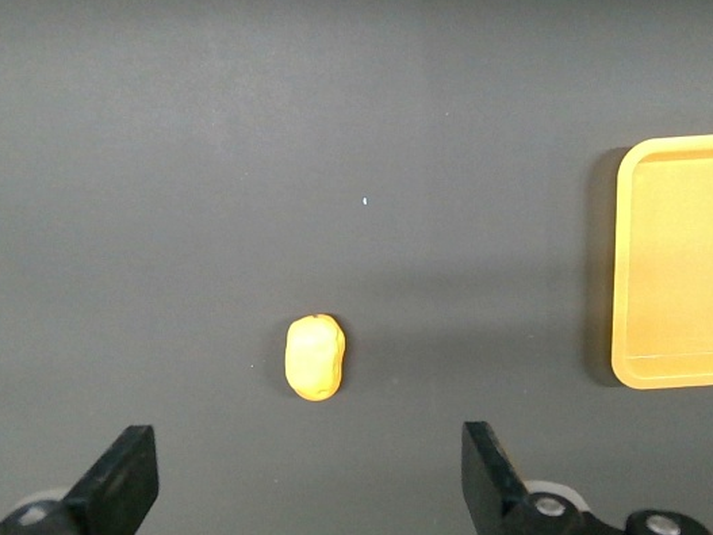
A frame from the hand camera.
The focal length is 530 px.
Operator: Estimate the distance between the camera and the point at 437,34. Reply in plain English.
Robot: Somewhere near 52 cm.
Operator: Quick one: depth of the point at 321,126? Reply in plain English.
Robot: Looks like 53 cm.
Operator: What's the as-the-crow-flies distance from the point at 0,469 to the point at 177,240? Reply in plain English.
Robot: I'd say 35 cm.
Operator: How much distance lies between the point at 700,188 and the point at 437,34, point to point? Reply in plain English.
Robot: The distance is about 32 cm.
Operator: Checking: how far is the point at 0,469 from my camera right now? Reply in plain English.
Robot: Close to 60 cm.
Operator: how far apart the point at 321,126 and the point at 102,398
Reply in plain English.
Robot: Roughly 39 cm in a straight line.
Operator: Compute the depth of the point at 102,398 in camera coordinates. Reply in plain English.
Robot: I'd estimate 59 cm.
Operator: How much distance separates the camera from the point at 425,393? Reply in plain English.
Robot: Depth: 60 cm.
